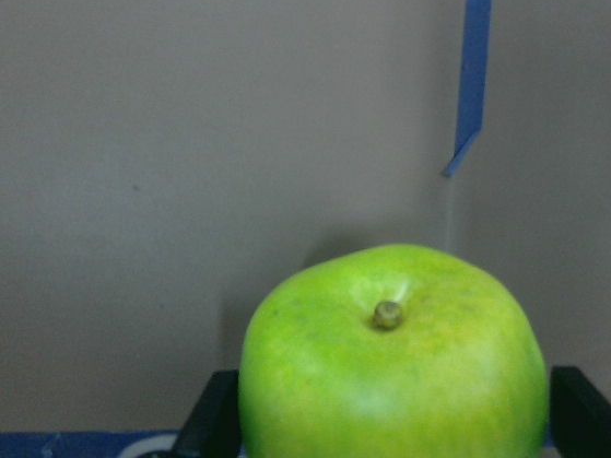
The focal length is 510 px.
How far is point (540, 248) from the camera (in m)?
0.195
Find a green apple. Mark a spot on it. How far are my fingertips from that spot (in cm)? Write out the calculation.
Where the fingertips would meet: at (392, 379), depth ≈ 16.0 cm
Green apple: at (391, 351), depth ≈ 12.4 cm
Forward = object depth - fingertip depth = 12.4 - 16.0 = -3.6 cm
Right of the fingertips ≈ -0.3 cm
Down from the fingertips ≈ -2.0 cm
Total distance = √(forward² + right² + down²) = √((-3.6)² + (-0.3)² + (-2.0)²) = 4.1 cm
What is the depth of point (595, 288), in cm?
19.9
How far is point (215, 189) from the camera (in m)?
0.175
